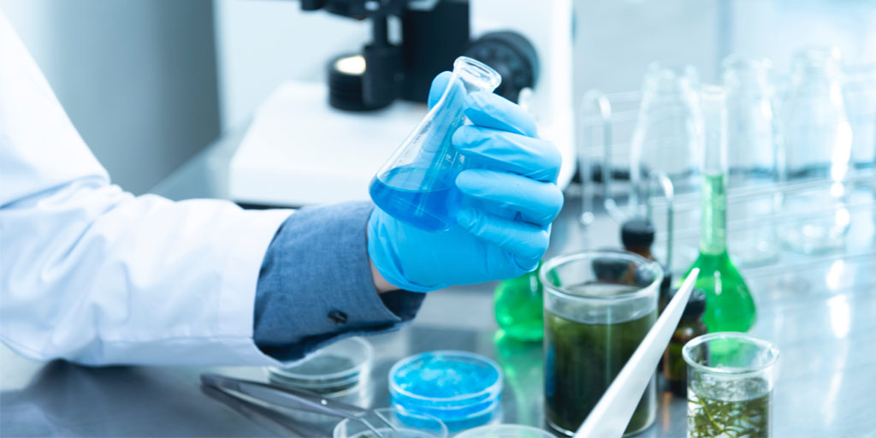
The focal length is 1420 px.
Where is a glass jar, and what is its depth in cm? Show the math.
Location: (752, 156)
Edge pixels: (748, 59), (755, 263)
Span in the image = sqrt((755 - 748)^2 + (263 - 59)^2) = 204 px
Physical span ≈ 17.4 cm
Depth = focal length * physical span / span in the image = 1420 * 17.4 / 204 = 121.1 cm
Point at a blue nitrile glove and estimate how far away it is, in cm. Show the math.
Location: (487, 205)
Edge pixels: (415, 291), (535, 122)
Span in the image = sqrt((535 - 415)^2 + (291 - 122)^2) = 207 px
Physical span ≈ 12.7 cm
Depth = focal length * physical span / span in the image = 1420 * 12.7 / 207 = 87.1 cm
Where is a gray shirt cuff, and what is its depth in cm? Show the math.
Location: (323, 285)
Edge pixels: (272, 357), (372, 204)
Span in the image = sqrt((372 - 272)^2 + (357 - 204)^2) = 183 px
Physical span ≈ 12.9 cm
Depth = focal length * physical span / span in the image = 1420 * 12.9 / 183 = 100.1 cm
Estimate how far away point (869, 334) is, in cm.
105.0
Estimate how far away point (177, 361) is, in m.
1.028
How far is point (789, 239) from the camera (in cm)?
120.3
